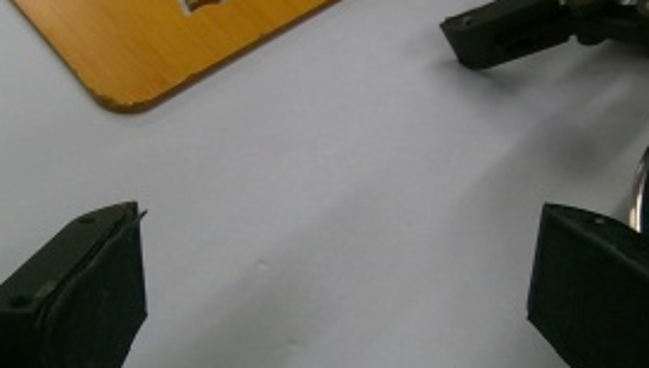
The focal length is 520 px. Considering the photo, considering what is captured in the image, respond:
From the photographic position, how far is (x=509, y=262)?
17.1 centimetres

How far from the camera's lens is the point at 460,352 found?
0.502ft

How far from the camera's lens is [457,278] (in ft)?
0.540

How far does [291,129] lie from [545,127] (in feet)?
0.323

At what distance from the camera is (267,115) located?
0.182 metres

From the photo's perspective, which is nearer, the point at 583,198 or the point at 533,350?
the point at 533,350

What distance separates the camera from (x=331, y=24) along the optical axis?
0.209m

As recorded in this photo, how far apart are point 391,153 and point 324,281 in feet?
0.178

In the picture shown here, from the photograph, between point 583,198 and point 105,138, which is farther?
point 583,198

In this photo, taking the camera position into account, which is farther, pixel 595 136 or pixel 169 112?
pixel 595 136

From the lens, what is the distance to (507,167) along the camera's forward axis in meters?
0.190

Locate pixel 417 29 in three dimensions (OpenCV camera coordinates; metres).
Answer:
(0.038, -0.063, 0.216)

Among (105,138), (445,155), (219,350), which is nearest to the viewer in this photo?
(219,350)

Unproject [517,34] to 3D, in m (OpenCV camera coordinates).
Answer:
(0.068, -0.053, 0.189)

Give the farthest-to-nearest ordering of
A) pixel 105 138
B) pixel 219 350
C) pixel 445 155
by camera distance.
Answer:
pixel 445 155, pixel 105 138, pixel 219 350

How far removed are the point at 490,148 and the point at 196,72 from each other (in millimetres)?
110

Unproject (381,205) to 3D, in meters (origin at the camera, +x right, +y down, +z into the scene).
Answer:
(0.019, 0.007, 0.173)

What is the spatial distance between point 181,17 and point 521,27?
0.122 meters

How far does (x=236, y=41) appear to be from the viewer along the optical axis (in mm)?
191

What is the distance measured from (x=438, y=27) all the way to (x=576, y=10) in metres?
0.059

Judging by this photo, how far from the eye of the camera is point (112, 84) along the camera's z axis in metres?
0.172

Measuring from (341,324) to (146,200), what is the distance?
7.1 cm

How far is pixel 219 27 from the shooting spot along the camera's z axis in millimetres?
193
